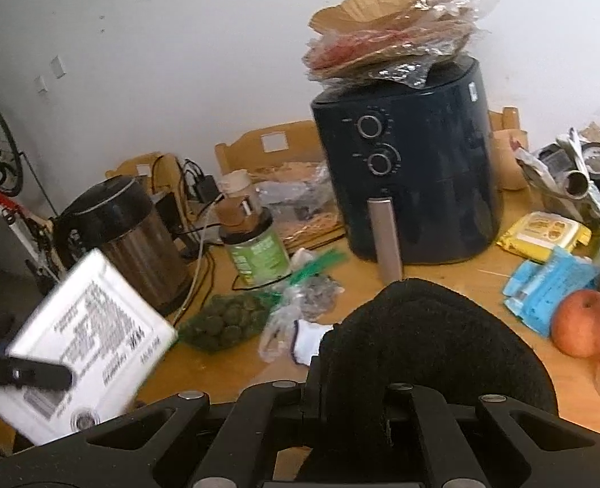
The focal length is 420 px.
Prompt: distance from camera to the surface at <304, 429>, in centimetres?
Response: roughly 9.8 cm

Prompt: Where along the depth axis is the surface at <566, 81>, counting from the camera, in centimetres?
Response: roughly 67.3 cm

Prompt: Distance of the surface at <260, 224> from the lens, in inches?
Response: roughly 27.4 in

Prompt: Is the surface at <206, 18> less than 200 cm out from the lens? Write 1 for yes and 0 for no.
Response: 1

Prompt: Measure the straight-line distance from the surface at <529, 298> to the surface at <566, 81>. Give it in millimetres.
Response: roughly 495 mm

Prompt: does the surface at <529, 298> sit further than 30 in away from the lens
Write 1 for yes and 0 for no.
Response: 0

